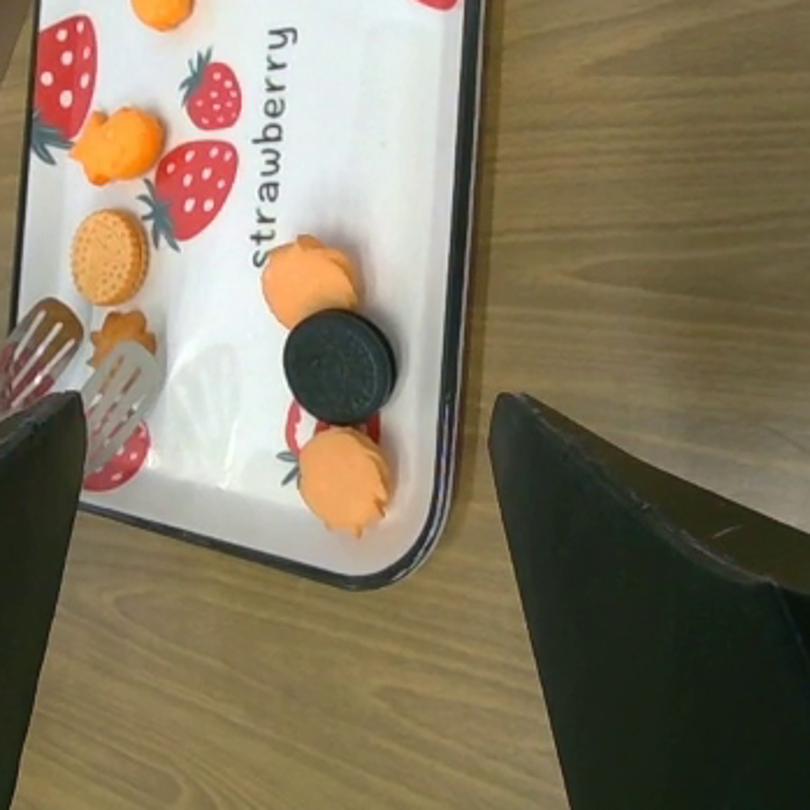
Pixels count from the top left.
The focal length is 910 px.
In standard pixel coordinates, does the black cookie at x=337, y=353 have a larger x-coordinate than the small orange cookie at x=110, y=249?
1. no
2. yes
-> 2
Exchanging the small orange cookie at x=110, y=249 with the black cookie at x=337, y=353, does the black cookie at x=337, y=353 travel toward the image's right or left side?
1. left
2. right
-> 1
